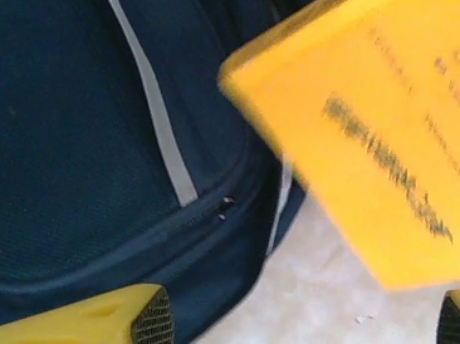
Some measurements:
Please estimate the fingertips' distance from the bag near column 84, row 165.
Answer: About 17.6 cm straight-line.
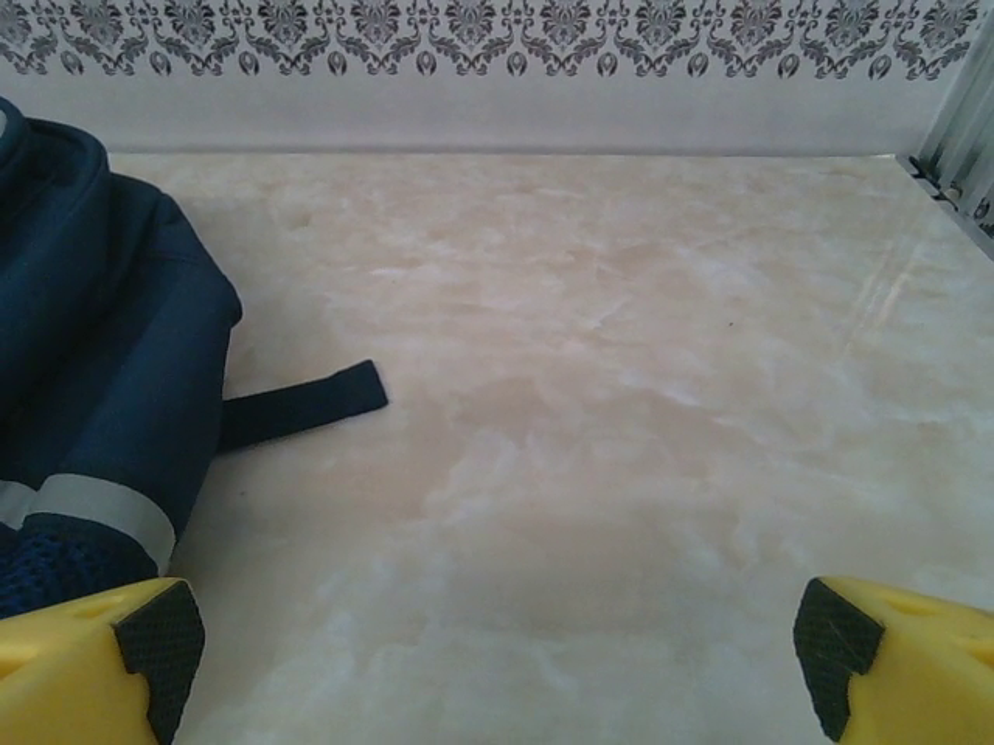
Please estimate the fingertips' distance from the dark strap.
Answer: About 17.3 cm straight-line.
